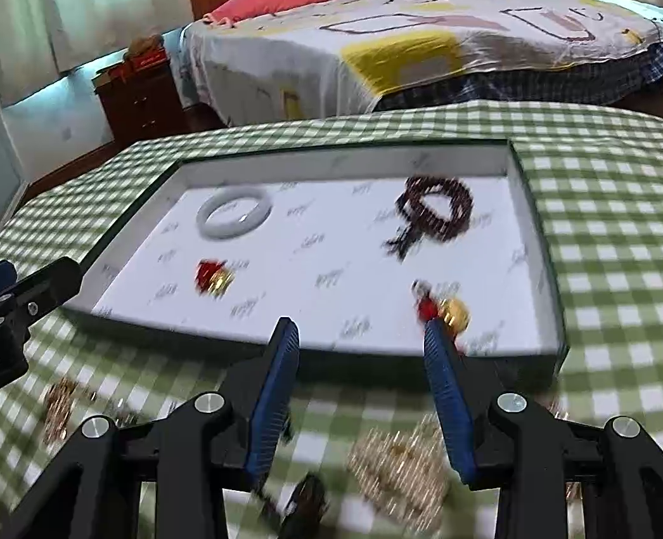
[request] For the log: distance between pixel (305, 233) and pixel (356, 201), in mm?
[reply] about 52 mm
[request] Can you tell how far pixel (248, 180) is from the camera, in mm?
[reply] about 373 mm
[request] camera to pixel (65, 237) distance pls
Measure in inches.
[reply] about 15.3 in
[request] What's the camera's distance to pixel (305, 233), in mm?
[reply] about 299 mm
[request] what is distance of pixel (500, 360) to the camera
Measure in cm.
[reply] about 15.3 cm
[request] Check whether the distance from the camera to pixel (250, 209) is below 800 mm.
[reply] yes
